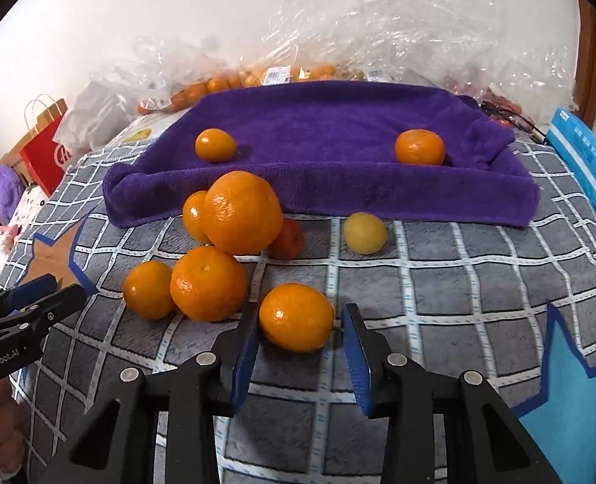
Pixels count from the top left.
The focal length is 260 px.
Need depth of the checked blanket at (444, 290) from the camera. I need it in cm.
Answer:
Looks like 12.5 cm.
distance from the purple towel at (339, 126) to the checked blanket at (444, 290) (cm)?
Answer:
I get 20.1 cm.
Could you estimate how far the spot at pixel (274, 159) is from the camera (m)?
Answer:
I'd say 0.221 m.
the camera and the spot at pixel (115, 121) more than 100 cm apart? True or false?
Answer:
False.
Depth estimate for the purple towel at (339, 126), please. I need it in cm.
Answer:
That's 25.5 cm.
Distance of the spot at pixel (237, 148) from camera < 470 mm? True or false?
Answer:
True.
